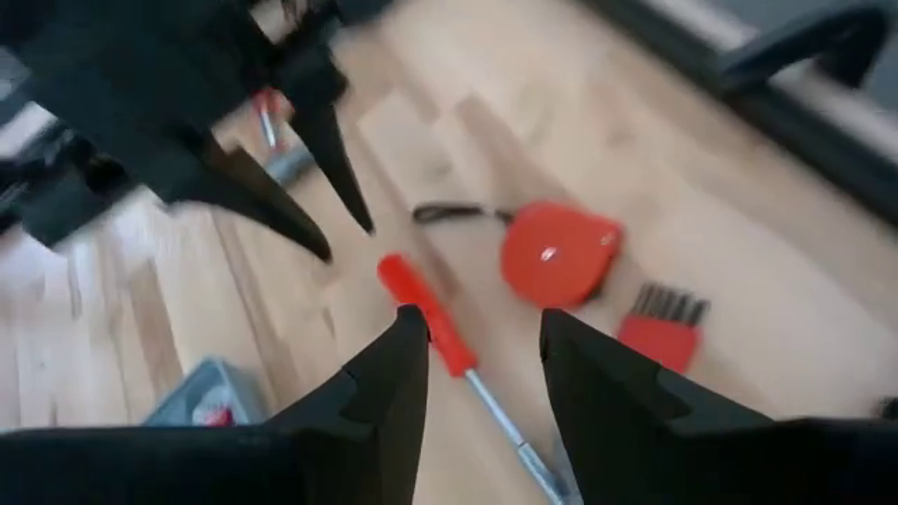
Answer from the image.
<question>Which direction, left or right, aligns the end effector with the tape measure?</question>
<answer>Right</answer>
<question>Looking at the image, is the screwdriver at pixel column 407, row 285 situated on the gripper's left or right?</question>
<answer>Left</answer>
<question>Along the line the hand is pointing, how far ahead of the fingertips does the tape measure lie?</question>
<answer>0.143m</answer>
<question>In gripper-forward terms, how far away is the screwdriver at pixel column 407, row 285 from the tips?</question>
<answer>0.167m</answer>
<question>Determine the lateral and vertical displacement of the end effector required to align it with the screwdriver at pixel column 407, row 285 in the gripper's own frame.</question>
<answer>0.034m to the left, 0.065m down</answer>
